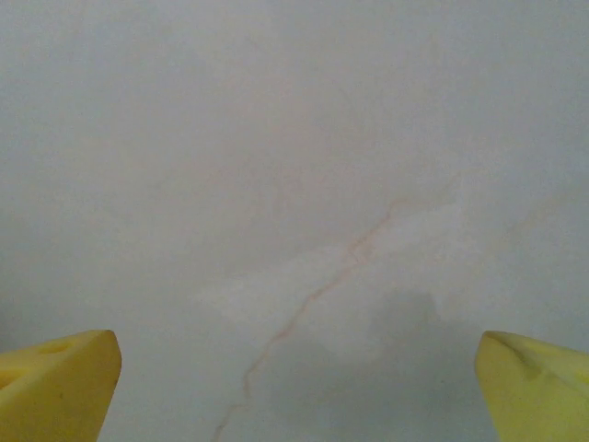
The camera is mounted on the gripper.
What is the distance between the camera and point 161,69?
~8.8 inches
Tell me if point 196,27 is nearer to the camera than 3.6 inches. True or false?
False
Who's closer to the camera, point 147,127 or point 509,74?
Point 509,74
distance from camera to point 377,328?
~5.9 inches
I'd like the distance from the camera to point 450,320.
~5.6 inches
distance from camera to point 352,122?
~7.0 inches
